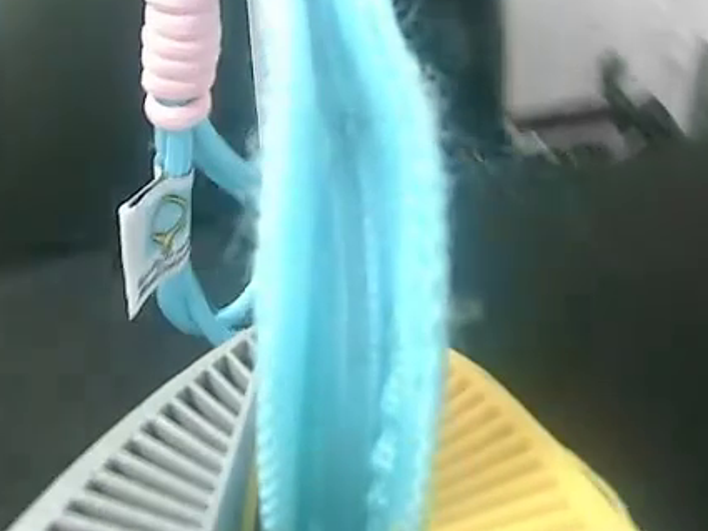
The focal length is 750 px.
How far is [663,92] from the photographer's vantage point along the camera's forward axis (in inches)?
51.66

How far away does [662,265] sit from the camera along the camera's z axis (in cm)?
37.2

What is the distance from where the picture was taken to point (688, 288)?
363 mm

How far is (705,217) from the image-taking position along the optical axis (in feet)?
1.257

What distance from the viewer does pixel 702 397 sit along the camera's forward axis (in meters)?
0.331
